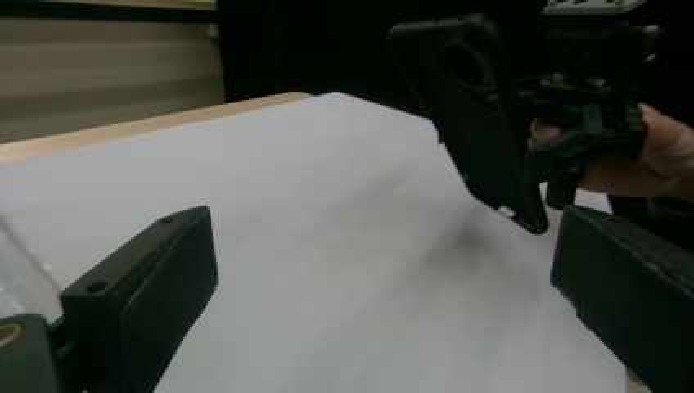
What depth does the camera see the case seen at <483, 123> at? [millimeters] 218 mm
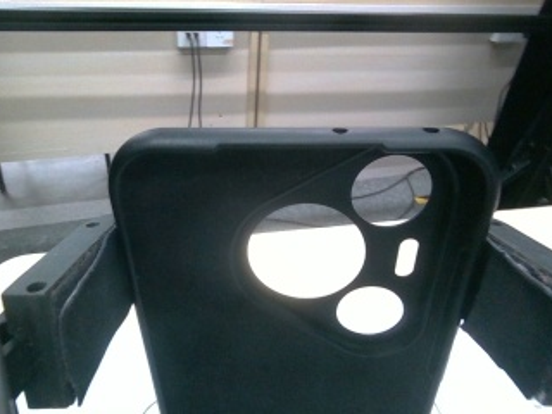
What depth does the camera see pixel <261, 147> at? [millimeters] 73 mm
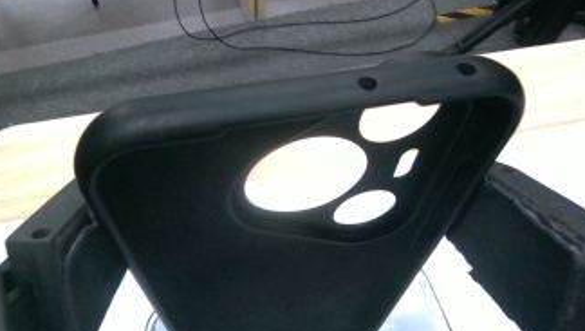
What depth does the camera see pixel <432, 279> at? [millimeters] 222 mm
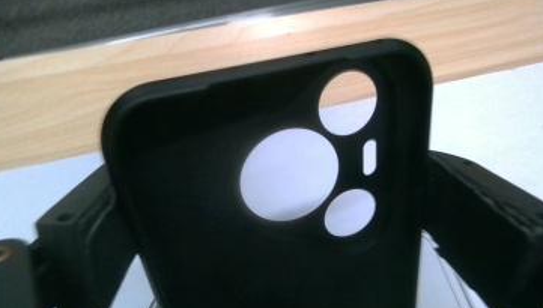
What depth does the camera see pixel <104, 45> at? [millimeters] 242 mm
